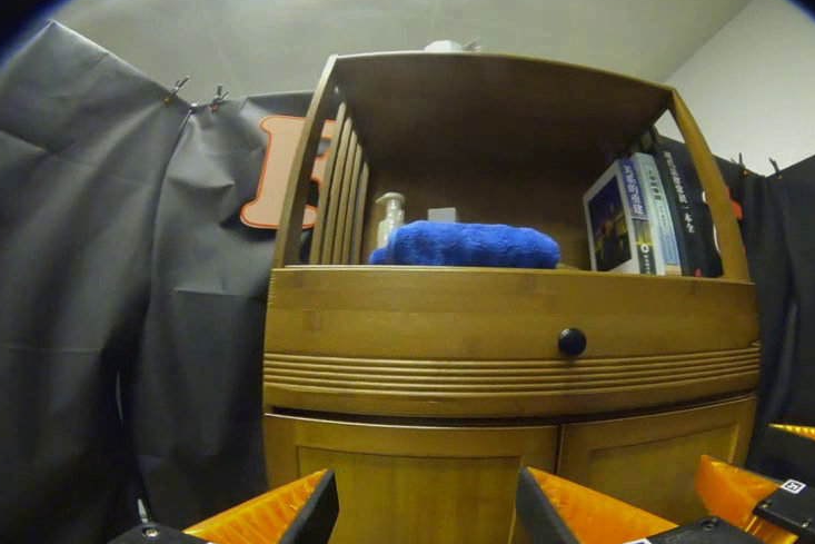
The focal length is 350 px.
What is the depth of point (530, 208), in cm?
69.2
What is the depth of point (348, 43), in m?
0.73
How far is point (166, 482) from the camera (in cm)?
45.0
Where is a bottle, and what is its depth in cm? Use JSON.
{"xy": [389, 199], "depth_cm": 55.7}
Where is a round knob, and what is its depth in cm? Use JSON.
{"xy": [573, 338], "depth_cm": 27.4}
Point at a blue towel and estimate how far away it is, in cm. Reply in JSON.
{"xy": [424, 244], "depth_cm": 34.6}
